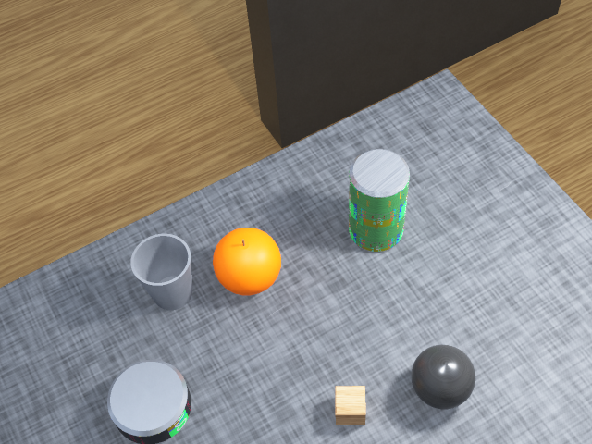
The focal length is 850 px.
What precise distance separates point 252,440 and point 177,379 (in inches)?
4.05

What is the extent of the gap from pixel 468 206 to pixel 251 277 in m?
0.29

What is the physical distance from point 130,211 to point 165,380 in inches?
48.74

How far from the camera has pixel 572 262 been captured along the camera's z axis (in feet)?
3.25

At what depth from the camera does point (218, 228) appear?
1042 millimetres

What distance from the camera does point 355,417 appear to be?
34.62 inches

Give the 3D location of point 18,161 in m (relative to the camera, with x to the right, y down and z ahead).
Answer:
(-0.720, -0.157, 2.193)

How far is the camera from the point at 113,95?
7.552ft

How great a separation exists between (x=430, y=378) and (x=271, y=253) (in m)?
0.22

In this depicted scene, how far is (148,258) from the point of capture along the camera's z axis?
96.2 centimetres

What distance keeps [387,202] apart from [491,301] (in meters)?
0.17

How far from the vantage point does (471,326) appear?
95.4 cm

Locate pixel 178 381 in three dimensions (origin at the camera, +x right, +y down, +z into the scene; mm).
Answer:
(-124, 169, 896)

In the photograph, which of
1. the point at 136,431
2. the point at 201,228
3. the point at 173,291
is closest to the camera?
the point at 136,431

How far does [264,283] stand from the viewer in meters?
0.95

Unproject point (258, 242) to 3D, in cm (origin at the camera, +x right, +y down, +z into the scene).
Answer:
(-4.2, 2.3, 94.5)

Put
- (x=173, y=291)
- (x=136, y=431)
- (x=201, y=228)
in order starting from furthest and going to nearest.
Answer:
(x=201, y=228), (x=173, y=291), (x=136, y=431)

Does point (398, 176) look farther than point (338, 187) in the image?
No

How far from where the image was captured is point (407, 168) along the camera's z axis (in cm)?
92.9

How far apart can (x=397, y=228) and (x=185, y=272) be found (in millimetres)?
249

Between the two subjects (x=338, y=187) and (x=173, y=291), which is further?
(x=338, y=187)

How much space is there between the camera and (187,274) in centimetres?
93.1
